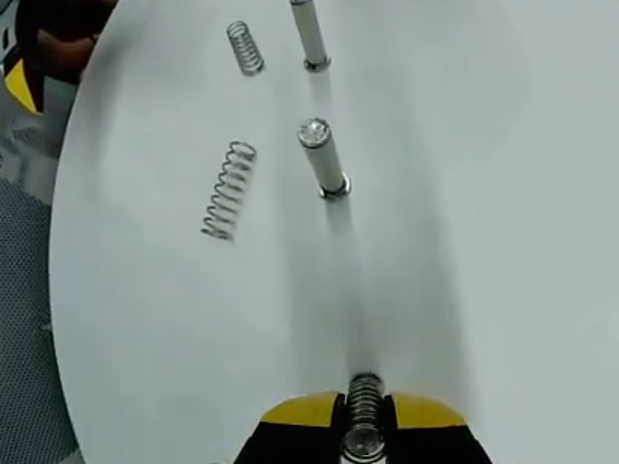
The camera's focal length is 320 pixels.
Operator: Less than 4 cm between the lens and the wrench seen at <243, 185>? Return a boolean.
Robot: wrench not found
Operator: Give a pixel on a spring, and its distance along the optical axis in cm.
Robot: <363, 419>, 9.7 cm
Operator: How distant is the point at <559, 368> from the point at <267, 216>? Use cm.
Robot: 17.8 cm
